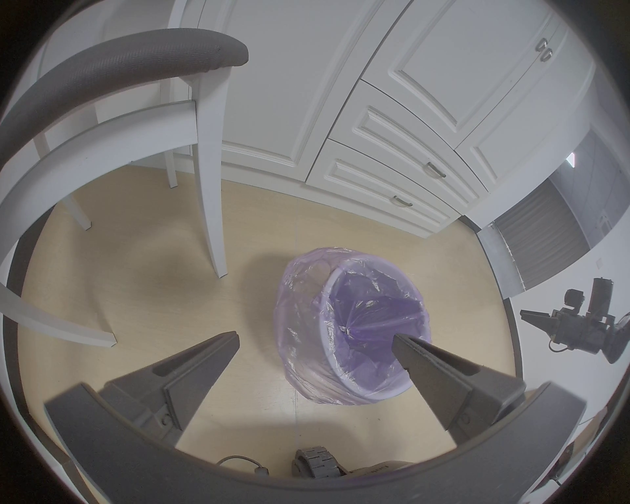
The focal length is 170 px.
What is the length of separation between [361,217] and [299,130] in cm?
45.7

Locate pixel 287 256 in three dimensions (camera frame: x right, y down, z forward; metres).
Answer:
(-0.082, 0.011, 0.504)

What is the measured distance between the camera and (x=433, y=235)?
1.03m

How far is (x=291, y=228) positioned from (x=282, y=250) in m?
0.09

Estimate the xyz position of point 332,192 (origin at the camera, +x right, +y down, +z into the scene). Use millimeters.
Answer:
(68, -226, 613)

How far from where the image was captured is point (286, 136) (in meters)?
0.42

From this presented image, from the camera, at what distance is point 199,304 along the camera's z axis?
0.34 metres

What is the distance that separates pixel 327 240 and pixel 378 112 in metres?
0.43

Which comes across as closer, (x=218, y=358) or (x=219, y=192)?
(x=218, y=358)

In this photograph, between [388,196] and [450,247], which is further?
[450,247]

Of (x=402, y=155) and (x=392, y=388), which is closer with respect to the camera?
(x=392, y=388)

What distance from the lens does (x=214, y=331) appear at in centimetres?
33.2

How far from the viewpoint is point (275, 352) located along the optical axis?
0.36 meters

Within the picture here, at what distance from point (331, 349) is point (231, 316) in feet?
0.92

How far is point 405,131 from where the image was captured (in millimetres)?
394

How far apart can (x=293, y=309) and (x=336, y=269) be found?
8.7 cm

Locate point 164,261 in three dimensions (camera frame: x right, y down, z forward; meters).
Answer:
(-0.384, 0.022, 0.348)

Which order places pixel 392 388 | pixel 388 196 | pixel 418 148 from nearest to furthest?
pixel 392 388
pixel 418 148
pixel 388 196

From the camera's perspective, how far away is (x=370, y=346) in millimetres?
286

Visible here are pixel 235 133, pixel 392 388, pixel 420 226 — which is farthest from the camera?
pixel 420 226

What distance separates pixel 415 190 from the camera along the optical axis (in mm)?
594

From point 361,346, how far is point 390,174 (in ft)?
1.78

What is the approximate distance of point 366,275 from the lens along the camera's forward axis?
28.7 cm
